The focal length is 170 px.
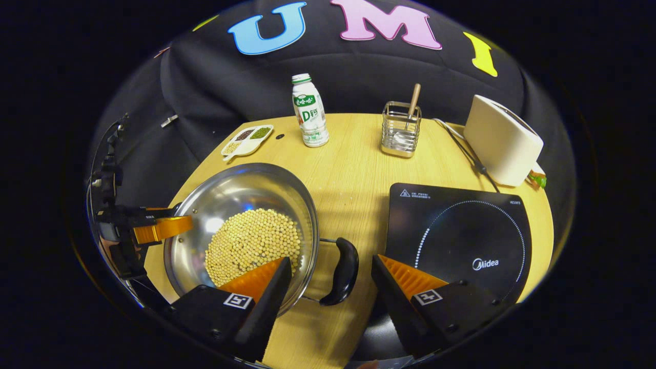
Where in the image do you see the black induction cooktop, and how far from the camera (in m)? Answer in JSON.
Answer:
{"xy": [461, 241], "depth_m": 0.142}

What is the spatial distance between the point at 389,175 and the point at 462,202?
0.503 feet

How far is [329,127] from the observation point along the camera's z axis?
1.528ft

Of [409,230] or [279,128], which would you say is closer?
[409,230]

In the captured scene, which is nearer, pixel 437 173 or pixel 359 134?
pixel 437 173

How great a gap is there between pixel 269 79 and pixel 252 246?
650mm

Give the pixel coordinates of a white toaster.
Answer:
(502,141)

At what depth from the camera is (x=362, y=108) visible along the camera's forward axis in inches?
23.61

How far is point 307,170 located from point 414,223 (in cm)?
24.4

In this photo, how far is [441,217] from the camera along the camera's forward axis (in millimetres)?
171

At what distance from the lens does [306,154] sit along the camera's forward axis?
15.26 inches

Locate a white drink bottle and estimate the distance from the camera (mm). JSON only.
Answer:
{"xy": [309, 110], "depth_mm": 316}

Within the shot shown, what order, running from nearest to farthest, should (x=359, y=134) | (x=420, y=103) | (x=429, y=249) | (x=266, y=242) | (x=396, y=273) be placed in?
(x=396, y=273) → (x=429, y=249) → (x=266, y=242) → (x=359, y=134) → (x=420, y=103)

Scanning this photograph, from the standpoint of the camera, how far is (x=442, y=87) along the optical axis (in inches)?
16.45

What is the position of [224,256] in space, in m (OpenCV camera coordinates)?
(-0.174, 0.130, 0.213)

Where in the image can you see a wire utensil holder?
(401, 128)

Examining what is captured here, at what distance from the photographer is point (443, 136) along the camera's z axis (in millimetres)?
370

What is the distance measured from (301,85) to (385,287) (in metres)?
0.383

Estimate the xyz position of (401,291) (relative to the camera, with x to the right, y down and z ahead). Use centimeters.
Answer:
(4.7, 7.6, 7.9)

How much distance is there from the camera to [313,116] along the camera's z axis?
331 mm

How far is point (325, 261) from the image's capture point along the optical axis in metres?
0.210

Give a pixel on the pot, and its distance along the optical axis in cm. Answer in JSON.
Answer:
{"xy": [225, 200], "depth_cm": 26.1}
